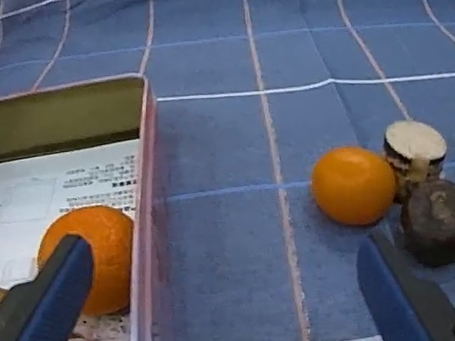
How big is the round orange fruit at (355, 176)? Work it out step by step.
Actual span: about 3.5 cm
Endpoints: (340, 223), (365, 149)
Span in the image = sqrt((365 - 340)^2 + (223 - 149)^2) = 78 px
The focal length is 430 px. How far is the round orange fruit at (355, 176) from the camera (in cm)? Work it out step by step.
Distance from the camera = focal length * actual span / span in the image = 430 * 3.5 / 78 = 19.3 cm
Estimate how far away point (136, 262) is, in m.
0.133
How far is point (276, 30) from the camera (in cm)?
36.7
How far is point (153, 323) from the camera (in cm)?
12.5
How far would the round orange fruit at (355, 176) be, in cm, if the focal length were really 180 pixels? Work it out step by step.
Distance from the camera = focal length * actual span / span in the image = 180 * 3.5 / 78 = 8.1 cm
